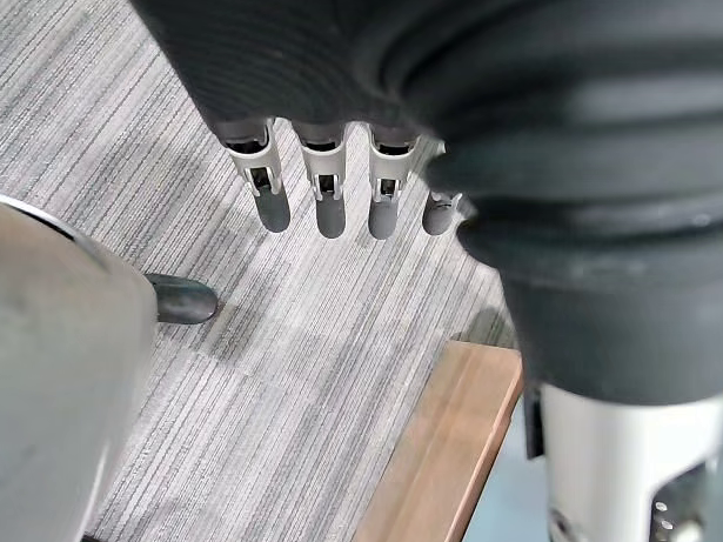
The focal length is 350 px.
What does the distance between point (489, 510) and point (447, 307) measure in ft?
1.125

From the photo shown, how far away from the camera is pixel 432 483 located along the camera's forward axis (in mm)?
546

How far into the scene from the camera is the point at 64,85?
0.495 metres

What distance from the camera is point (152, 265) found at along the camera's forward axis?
20.21 inches

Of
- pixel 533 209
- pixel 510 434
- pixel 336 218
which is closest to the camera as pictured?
pixel 533 209

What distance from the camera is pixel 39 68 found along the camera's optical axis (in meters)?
0.487

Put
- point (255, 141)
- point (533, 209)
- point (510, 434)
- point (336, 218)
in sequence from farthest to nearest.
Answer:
point (510, 434)
point (336, 218)
point (255, 141)
point (533, 209)

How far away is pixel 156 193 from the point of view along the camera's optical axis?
0.521 metres

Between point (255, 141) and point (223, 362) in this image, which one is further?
point (223, 362)

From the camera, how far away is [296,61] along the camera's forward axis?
0.229 feet

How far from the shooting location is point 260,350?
558 mm

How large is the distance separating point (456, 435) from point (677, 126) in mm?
599

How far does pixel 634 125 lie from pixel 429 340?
2.155 ft

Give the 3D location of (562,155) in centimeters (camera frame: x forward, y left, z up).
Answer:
(4.8, -2.7, 1.5)

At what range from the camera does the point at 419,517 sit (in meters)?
0.531

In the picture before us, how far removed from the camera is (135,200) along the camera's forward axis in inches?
20.13

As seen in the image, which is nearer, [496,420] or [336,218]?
[336,218]

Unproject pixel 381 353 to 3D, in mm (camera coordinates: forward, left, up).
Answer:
(636, -38, -149)

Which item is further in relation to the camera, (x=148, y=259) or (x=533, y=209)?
(x=148, y=259)

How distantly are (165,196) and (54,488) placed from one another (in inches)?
17.65

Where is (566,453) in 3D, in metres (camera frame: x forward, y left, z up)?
(0.063, -0.037, -0.033)

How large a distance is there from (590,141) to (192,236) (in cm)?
56.1
